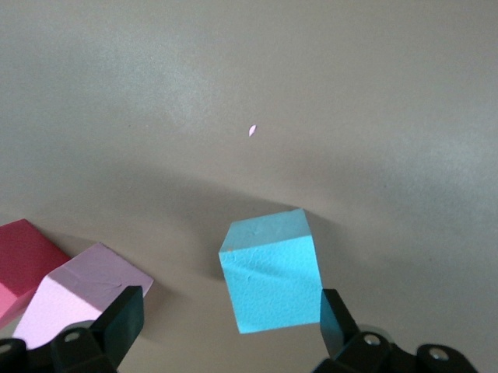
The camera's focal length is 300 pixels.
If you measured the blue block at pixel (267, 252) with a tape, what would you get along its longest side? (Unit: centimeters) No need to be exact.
8 cm

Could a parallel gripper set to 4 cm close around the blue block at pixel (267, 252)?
no

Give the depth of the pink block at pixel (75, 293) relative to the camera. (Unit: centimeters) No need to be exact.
21 cm

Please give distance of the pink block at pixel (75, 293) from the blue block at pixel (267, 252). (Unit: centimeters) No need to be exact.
14 cm

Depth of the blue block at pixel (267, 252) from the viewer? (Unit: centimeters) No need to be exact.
19 cm

